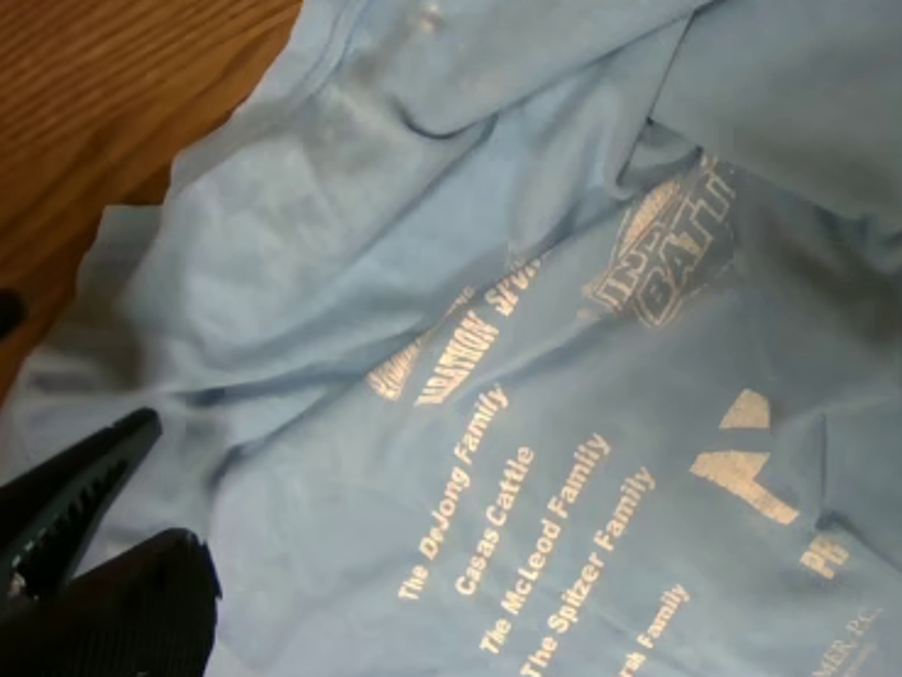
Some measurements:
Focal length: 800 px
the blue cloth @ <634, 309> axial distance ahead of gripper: 17 cm
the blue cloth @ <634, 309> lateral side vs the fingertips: Right
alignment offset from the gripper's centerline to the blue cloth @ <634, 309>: Right: 2 cm, down: 5 cm
